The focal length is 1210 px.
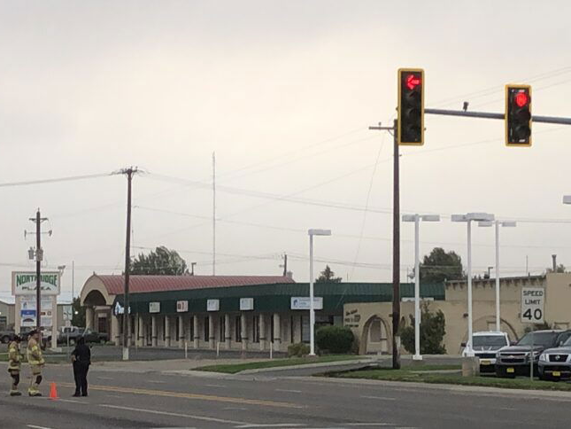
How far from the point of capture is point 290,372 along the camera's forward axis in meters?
49.7

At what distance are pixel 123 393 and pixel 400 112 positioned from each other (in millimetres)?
14365

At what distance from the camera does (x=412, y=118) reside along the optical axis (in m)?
24.3

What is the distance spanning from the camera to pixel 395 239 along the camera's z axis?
1827 inches

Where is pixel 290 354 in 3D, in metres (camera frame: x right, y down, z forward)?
(0.29, 7.75, 66.76)

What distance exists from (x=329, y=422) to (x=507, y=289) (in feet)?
180

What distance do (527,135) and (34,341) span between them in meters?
15.4

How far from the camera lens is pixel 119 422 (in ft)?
74.7

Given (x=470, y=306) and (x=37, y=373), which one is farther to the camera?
(x=470, y=306)

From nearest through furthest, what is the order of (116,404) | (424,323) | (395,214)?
(116,404) < (395,214) < (424,323)

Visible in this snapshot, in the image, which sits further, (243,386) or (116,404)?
(243,386)

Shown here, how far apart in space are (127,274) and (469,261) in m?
20.8

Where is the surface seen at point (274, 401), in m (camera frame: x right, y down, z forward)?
(-0.26, 4.60, 29.67)

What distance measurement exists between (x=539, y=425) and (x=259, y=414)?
5.98 m

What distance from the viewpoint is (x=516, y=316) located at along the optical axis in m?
70.2

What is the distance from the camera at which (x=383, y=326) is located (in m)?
74.1

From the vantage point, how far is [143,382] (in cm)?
4251

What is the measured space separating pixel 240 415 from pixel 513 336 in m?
47.1

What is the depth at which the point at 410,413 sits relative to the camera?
25844 millimetres

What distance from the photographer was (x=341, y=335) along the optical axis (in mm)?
71042

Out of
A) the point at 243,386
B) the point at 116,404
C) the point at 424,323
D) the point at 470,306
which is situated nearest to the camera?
the point at 116,404

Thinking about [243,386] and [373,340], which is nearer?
[243,386]

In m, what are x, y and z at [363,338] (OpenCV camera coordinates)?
(4.65, 7.37, 72.24)
